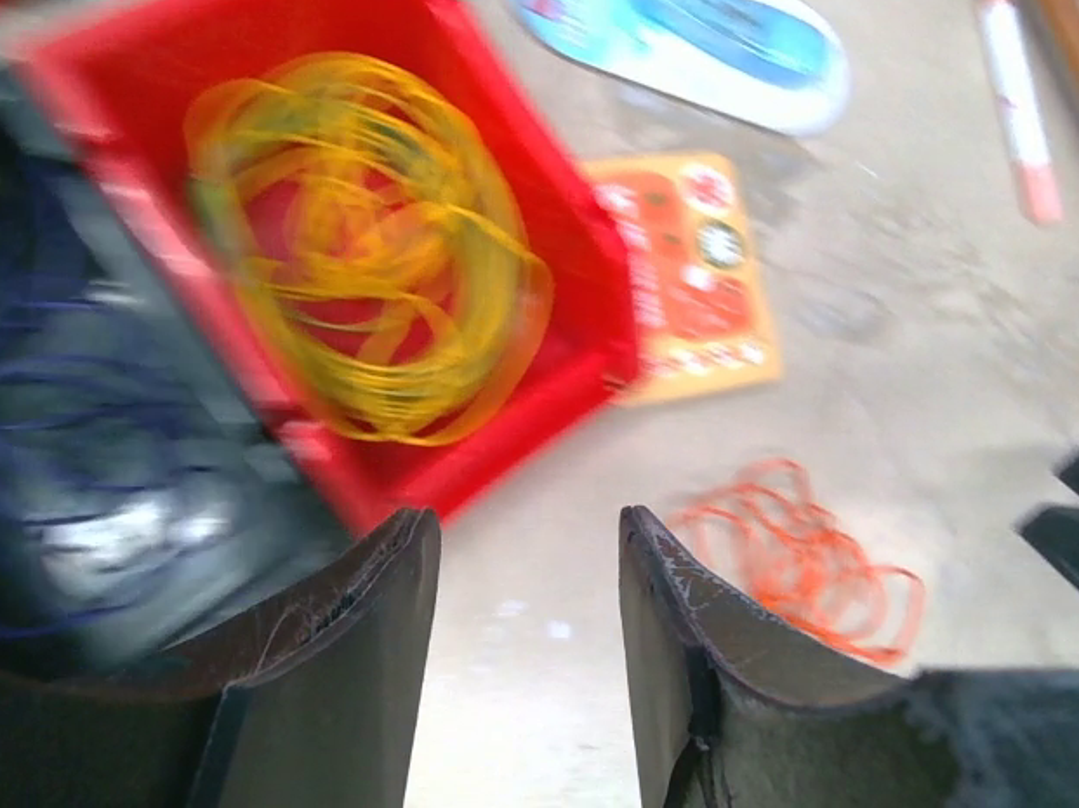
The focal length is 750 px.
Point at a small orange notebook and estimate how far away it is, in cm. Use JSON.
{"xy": [669, 195], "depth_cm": 32.4}
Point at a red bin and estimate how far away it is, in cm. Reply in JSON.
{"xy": [117, 73], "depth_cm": 21.4}
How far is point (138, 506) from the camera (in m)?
0.260
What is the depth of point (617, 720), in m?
0.302
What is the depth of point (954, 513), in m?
0.355
